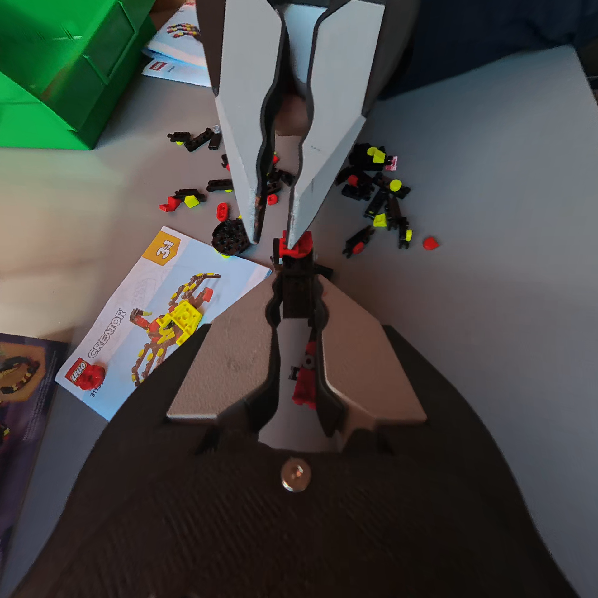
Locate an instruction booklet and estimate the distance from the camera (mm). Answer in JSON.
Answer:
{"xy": [155, 320], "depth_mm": 181}

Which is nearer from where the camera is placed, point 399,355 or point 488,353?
point 399,355

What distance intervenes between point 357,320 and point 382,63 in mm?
105

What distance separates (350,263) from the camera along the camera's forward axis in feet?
0.574

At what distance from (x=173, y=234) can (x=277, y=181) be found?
9.4 centimetres

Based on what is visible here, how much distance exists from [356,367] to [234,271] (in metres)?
0.131

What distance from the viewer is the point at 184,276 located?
0.622 ft

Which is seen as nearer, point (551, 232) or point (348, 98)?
point (348, 98)

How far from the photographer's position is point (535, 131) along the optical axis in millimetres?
186

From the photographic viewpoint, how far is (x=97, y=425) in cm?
16.3

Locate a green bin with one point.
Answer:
[58, 64]

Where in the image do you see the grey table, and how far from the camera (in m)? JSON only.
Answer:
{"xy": [485, 291], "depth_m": 0.156}

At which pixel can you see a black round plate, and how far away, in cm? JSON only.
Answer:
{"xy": [230, 238], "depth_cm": 19.0}

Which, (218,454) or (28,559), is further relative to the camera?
(28,559)

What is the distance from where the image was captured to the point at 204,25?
0.346ft

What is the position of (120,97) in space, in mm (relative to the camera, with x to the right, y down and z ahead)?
(-194, -219, 273)

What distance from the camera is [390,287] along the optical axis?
0.544 feet

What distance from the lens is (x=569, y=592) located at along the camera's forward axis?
0.131ft

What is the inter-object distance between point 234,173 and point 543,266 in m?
0.190

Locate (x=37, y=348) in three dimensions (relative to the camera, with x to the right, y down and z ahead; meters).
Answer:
(-0.172, 0.033, 0.165)

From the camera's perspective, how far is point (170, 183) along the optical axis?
0.224 m
